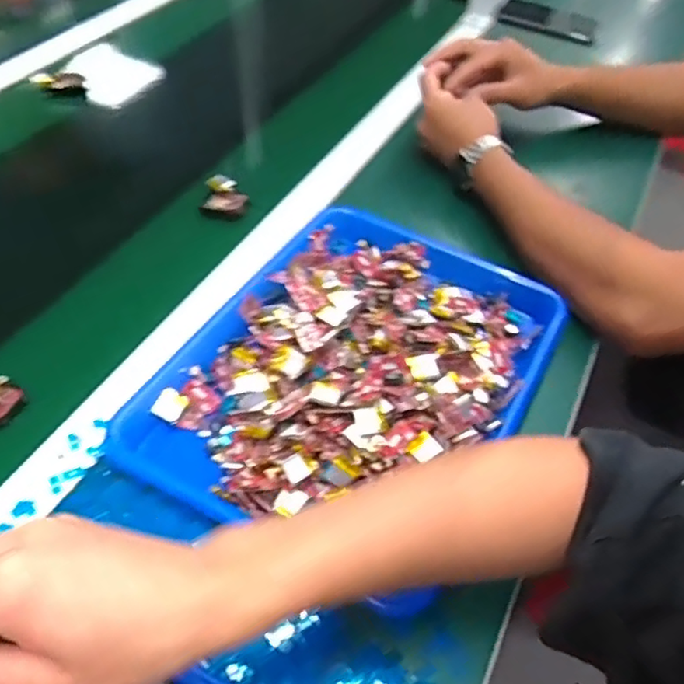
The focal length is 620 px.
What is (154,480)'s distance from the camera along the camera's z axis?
403mm

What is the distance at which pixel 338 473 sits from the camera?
41.6 cm

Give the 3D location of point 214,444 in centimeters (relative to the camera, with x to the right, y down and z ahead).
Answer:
(-9.0, 7.3, 43.6)

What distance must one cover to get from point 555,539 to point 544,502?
0.019 m

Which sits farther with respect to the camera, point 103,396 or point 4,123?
point 4,123

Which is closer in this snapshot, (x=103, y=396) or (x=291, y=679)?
(x=291, y=679)

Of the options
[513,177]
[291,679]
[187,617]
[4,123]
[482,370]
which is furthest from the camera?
[4,123]

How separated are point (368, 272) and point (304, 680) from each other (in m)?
0.330

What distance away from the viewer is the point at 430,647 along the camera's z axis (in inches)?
14.24

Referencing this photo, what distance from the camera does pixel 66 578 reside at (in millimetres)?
230

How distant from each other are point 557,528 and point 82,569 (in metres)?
0.225

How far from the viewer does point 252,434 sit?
0.435 m

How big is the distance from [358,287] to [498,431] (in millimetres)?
181

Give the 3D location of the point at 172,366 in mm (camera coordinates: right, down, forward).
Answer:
(-129, 20, 471)

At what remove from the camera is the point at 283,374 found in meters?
0.465

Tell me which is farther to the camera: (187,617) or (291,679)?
(291,679)

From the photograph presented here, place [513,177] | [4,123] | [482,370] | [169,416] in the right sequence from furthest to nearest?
1. [4,123]
2. [513,177]
3. [482,370]
4. [169,416]

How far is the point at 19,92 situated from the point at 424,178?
1.574 feet

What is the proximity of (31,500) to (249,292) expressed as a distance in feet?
0.741

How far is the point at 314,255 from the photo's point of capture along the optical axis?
57.9cm

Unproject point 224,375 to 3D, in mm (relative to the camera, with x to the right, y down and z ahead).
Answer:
(-90, 27, 474)

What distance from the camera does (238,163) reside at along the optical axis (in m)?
1.494

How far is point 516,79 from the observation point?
70.6cm
